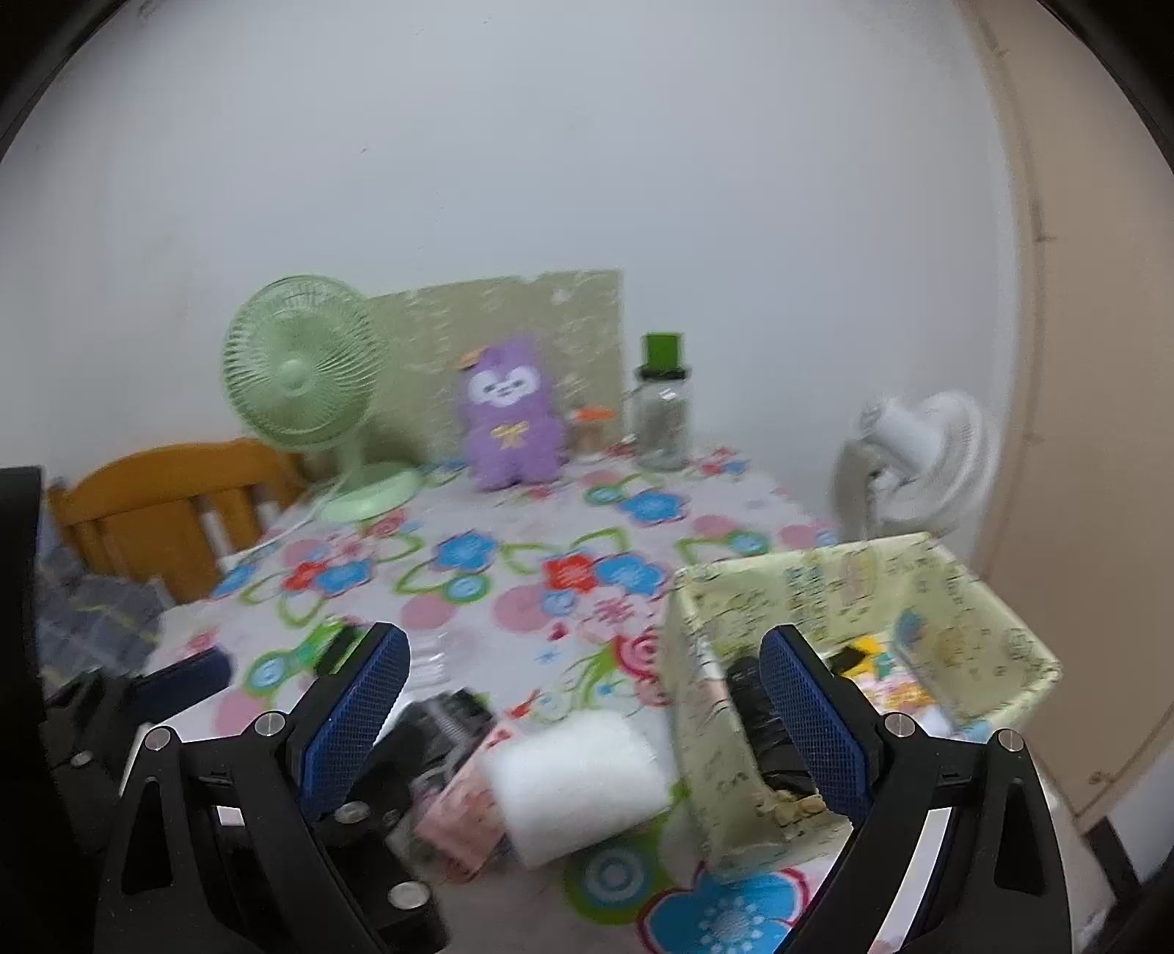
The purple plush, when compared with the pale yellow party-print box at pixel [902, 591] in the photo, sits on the left.
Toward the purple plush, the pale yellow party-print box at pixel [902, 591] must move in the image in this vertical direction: up.
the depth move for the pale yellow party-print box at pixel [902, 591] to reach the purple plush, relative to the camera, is farther
